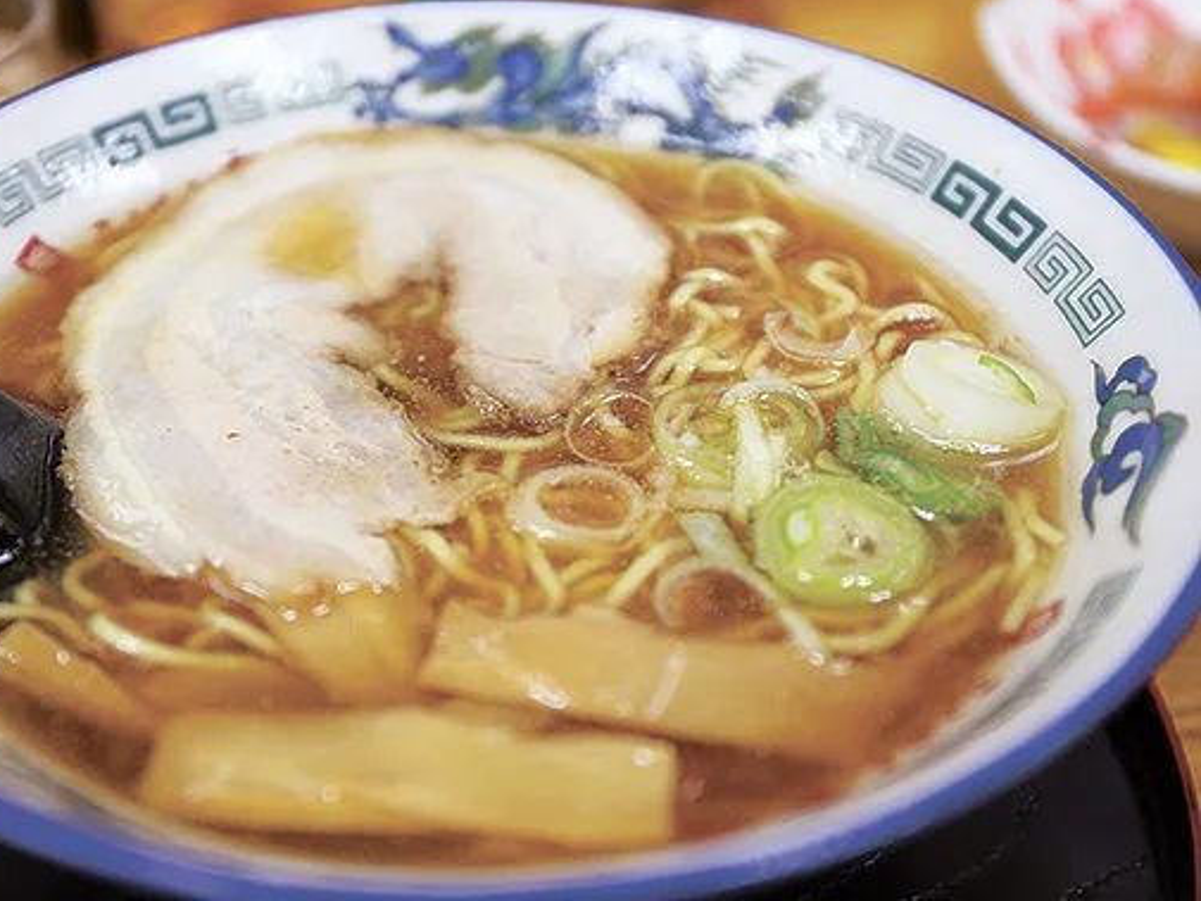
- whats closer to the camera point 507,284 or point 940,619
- point 940,619
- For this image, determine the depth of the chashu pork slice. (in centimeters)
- 26.7 centimetres
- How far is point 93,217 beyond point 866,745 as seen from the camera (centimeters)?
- 7.4 centimetres
